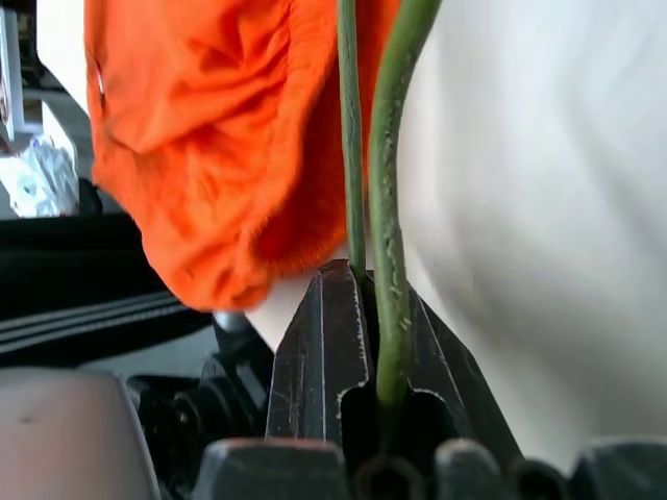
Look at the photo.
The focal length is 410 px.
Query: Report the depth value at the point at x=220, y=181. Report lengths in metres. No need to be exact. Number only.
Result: 0.17
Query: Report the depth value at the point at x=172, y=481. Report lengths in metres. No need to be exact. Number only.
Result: 0.31
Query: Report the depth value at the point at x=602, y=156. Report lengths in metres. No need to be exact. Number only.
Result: 0.08
